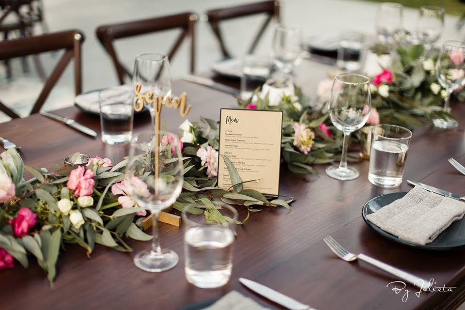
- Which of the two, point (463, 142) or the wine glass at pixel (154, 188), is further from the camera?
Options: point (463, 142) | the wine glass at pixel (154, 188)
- point (463, 142)
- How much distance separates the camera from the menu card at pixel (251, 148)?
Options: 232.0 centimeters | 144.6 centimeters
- 144.6 centimeters
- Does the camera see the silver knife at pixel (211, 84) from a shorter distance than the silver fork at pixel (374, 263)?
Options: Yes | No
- No
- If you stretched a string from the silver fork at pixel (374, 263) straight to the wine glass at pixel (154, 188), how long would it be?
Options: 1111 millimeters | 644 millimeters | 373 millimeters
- 373 millimeters
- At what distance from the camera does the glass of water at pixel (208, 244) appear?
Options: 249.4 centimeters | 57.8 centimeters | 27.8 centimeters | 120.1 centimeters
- 120.1 centimeters
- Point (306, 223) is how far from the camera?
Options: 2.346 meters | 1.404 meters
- 1.404 meters
